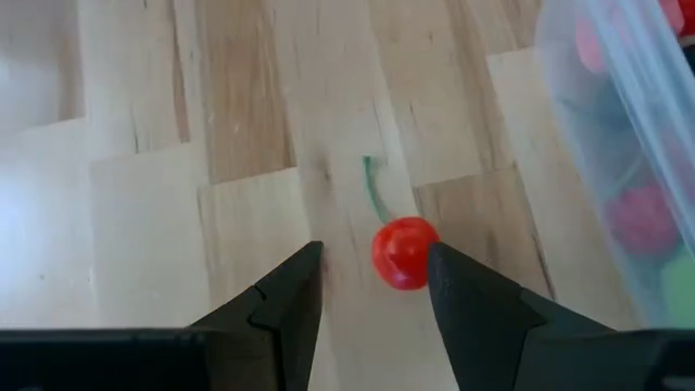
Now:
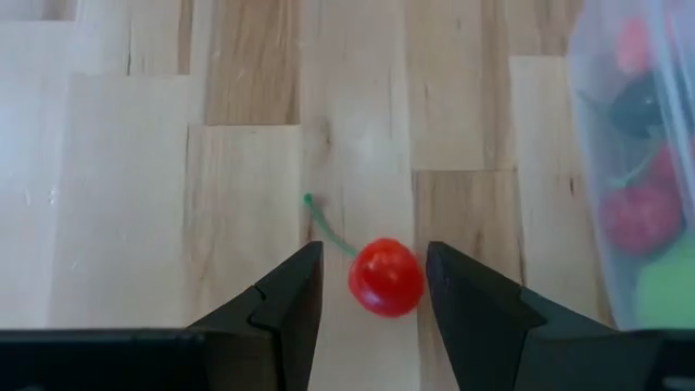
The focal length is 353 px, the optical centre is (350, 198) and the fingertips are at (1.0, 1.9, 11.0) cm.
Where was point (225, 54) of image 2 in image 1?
[219, 116]
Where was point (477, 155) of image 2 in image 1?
[473, 159]
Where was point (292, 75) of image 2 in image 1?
[282, 121]
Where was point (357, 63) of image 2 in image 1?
[340, 96]
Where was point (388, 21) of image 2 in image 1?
[361, 50]
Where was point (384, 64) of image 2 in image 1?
[366, 91]
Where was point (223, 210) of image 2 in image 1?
[241, 258]
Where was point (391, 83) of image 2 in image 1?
[376, 107]
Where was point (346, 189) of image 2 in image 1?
[353, 217]
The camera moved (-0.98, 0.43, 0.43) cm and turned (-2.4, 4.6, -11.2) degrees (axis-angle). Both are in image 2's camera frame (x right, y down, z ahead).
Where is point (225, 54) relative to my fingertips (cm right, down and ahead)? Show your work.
Same point in image 1: (219, 116)
Lens distortion: small
Without the rotation = (219, 116) rotated by (2.4, -4.6, 11.2) degrees = (205, 69)
Shift in x = 205 - 225 = -20 px
Pixels from centre = 205 - 350 = -145 px
Depth = (focal length * move right - pixels from centre * move ahead) / shift = (353 * (-0.98) - (-145) * 0.43) / (-20) = (-345.94 - (-62.35)) / (-20) = -283.59 / (-20) = 14.2 cm
Right of the camera = (x - centre x) * depth / focal length = (225 - 350) * 14.2 / 353 = -5.0 cm
Down from the camera = (y - centre y) * depth / focal length = (54 - 198) * 14.2 / 353 = -5.8 cm
Offset = (right, down, depth) - fingertips = (-5.0, -5.8, 14.2) - (1.0, 1.9, 11.0) = (-6.0, -7.7, 3.2) cm
Would the fingertips close on that exact spot? no
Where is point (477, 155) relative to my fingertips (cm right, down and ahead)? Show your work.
Same point in image 1: (473, 159)
Lens distortion: small
Without the rotation = (473, 159) rotated by (2.4, -4.6, 11.2) degrees = (449, 167)
Shift in x = 449 - 477 = -28 px
Pixels from centre = 449 - 350 = 99 px
Depth = (focal length * move right - pixels from centre * move ahead) / shift = (353 * (-0.98) - 99 * 0.43) / (-28) = (-345.94 - 42.57) / (-28) = -388.51 / (-28) = 13.9 cm
Right of the camera = (x - centre x) * depth / focal length = (477 - 350) * 13.9 / 353 = 5.0 cm
Down from the camera = (y - centre y) * depth / focal length = (155 - 198) * 13.9 / 353 = -1.7 cm
Offset = (right, down, depth) - fingertips = (5.0, -1.7, 13.9) - (1.0, 1.9, 11.0) = (4.0, -3.6, 2.9) cm
Would the fingertips close on that exact spot? no
